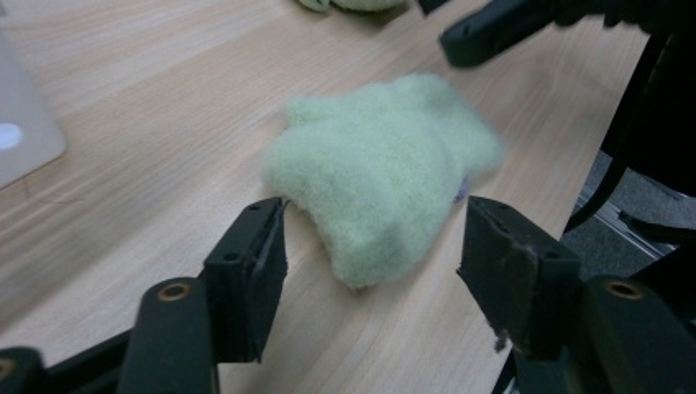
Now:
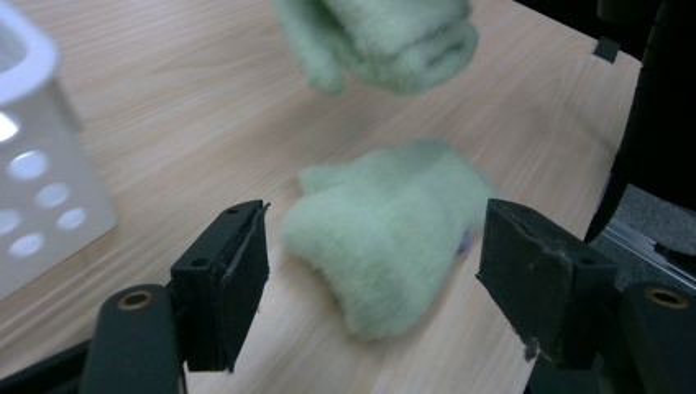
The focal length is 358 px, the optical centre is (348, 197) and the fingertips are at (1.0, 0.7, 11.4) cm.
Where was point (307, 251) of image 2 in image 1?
[293, 189]
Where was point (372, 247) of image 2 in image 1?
[367, 186]
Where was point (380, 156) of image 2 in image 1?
[375, 91]
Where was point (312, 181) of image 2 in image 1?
[299, 113]
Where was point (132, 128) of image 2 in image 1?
[83, 42]
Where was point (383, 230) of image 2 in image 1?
[378, 169]
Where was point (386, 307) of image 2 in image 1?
[379, 253]
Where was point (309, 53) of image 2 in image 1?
out of view
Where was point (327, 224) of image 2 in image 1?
[316, 159]
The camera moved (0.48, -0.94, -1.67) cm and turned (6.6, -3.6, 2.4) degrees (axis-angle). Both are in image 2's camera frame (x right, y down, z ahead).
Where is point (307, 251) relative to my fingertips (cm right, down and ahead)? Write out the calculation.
In image 1: (293, 189)
Lens distortion: small
Corrected for the turn = (293, 189) rotated by (-6.6, 3.6, -2.4) degrees = (316, 232)
Parallax in y = 232 − 251 = -19 px
Pixels from centre = 232 − 197 = 35 px
Depth = (focal length × move down − pixels from centre × move ahead) ÷ parallax = (358 × (-0.94) − 35 × (-1.67)) ÷ (-19) = (-336.52 − (-58.45)) ÷ (-19) = -278.07 ÷ (-19) = 14.6 cm
Right of the camera = (x − centre x) × depth ÷ focal length = (307 − 348) × 14.6 ÷ 358 = -1.7 cm
Down from the camera = (y − centre y) × depth ÷ focal length = (251 − 197) × 14.6 ÷ 358 = 2.2 cm
From the fingertips = (right, down, depth) − fingertips = (-1.7, 2.2, 14.6) − (1.0, 0.7, 11.4) = (-2.7, 1.5, 3.2) cm
Would closing now pinch that exact spot? no
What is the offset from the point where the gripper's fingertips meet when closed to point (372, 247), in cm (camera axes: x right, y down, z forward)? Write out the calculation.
In image 1: (367, 186)
Lens distortion: small
Corrected for the turn = (367, 186) rotated by (-6.6, 3.6, -2.4) degrees = (390, 226)
Parallax in y = 226 − 247 = -21 px
Pixels from centre = 226 − 197 = 29 px
Depth = (focal length × move down − pixels from centre × move ahead) ÷ parallax = (358 × (-0.94) − 29 × (-1.67)) ÷ (-21) = (-336.52 − (-48.43)) ÷ (-21) = -288.09 ÷ (-21) = 13.7 cm
Right of the camera = (x − centre x) × depth ÷ focal length = (372 − 348) × 13.7 ÷ 358 = 0.9 cm
Down from the camera = (y − centre y) × depth ÷ focal length = (247 − 197) × 13.7 ÷ 358 = 1.9 cm
From the fingertips = (right, down, depth) − fingertips = (0.9, 1.9, 13.7) − (1.0, 0.7, 11.4) = (-0.1, 1.2, 2.3) cm
Would closing now pinch that exact spot? no
